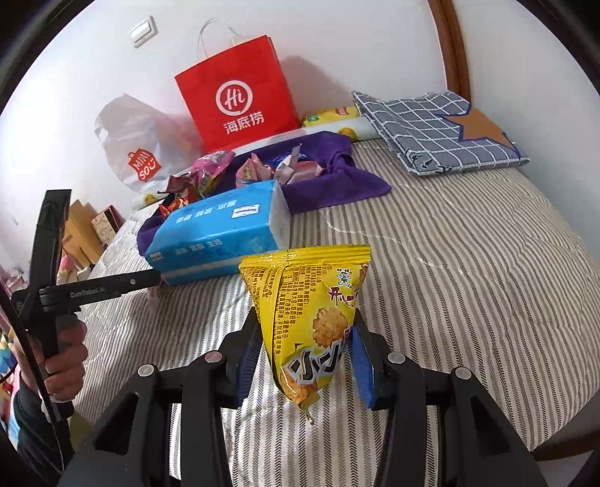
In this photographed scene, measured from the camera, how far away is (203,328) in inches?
7.63

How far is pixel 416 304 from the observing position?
161 millimetres

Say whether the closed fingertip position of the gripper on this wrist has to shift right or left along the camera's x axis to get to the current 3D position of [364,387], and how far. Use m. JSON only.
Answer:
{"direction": "right", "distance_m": 0.020}

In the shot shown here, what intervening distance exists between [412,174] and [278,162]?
9.02 inches

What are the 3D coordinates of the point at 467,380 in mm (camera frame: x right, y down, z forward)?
(56, 44, 56)

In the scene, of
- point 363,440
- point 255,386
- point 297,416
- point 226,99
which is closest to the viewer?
point 363,440

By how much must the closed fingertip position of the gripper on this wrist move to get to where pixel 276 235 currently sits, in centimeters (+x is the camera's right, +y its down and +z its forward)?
(-2.6, -5.3, 7.1)

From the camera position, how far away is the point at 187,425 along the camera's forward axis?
43mm

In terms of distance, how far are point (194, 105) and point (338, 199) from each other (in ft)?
1.374

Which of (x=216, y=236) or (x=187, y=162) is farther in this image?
(x=187, y=162)

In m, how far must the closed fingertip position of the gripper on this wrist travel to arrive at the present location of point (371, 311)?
0.064

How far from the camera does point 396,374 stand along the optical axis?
0.067 m

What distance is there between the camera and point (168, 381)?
2.47 inches

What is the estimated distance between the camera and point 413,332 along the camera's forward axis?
0.146 m

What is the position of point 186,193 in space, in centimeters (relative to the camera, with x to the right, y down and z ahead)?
(-18.5, -9.7, 31.9)

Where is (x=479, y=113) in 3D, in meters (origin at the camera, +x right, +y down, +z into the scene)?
(0.365, -0.297, 0.307)

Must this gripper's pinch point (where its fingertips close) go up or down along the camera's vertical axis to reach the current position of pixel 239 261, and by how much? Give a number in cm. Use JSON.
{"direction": "up", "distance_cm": 3.0}

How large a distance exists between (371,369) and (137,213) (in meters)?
0.672

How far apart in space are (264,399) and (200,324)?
10.0 centimetres

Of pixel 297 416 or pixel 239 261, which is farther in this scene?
pixel 239 261

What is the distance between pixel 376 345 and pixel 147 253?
0.793ft

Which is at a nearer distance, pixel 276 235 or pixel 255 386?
pixel 255 386

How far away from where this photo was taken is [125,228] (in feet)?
1.529

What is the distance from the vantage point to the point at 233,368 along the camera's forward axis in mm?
72

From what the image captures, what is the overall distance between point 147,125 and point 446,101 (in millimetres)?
685

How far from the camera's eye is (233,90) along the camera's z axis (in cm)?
38.3

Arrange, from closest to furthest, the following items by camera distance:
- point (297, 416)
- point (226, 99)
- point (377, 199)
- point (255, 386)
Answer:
point (297, 416) → point (255, 386) → point (377, 199) → point (226, 99)
